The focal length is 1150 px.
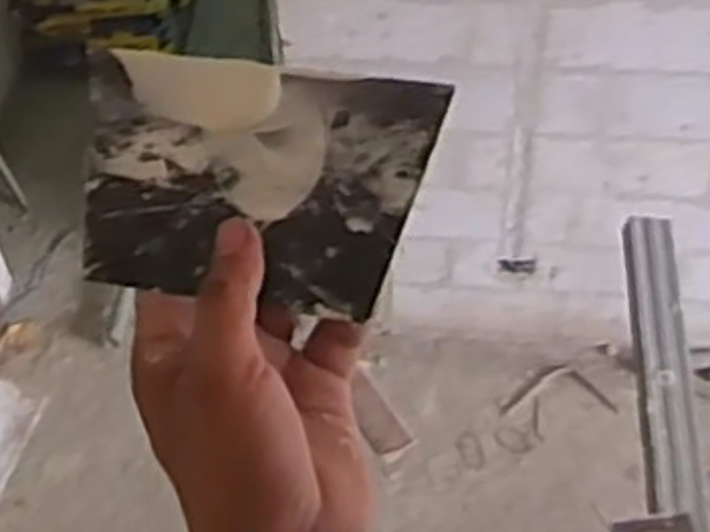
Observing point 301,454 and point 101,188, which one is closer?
point 301,454

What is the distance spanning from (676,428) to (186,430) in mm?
1675

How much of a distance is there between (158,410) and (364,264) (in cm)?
9.4

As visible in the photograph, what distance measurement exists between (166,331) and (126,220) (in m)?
0.048

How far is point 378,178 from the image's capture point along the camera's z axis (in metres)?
0.447

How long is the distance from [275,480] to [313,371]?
0.234ft

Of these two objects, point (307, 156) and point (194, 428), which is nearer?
point (194, 428)

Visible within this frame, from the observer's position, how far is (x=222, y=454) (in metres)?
0.401

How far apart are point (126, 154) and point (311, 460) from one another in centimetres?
14.4

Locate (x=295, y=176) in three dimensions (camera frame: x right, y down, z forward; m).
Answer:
(-0.024, -0.035, 0.451)

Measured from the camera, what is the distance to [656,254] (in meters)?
2.203

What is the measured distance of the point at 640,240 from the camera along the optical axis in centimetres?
227.1

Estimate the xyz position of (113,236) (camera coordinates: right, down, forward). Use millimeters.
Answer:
(-95, -11, 447)

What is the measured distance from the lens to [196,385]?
40.6cm

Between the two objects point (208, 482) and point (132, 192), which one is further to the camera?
point (132, 192)

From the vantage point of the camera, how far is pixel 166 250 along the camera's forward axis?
1.473 ft

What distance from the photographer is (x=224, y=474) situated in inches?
15.81

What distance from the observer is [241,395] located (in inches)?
15.79

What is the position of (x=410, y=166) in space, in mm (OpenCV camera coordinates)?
(21, -39, 446)

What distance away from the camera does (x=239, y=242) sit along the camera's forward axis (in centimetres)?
43.6
